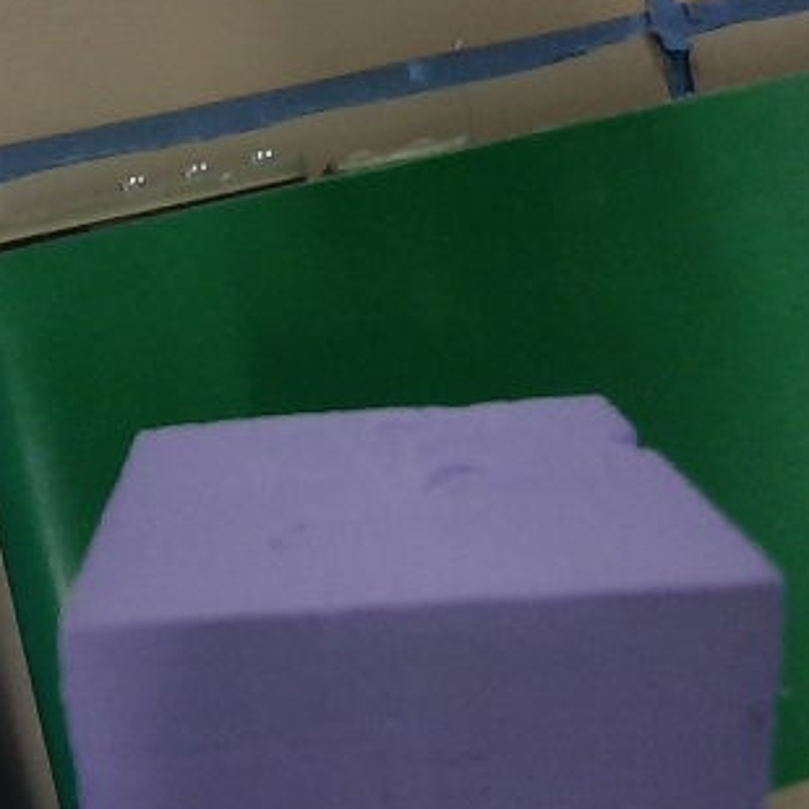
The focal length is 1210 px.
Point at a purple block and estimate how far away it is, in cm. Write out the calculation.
Location: (418, 677)
Edge pixels: (63, 679), (776, 679)
Span in the image = 776 - 63 = 713 px
Actual span: about 5.9 cm
Depth = focal length * actual span / span in the image = 1210 * 5.9 / 713 = 10.0 cm
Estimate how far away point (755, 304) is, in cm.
26.3
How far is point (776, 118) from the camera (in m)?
0.270
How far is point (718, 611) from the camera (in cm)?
9.8
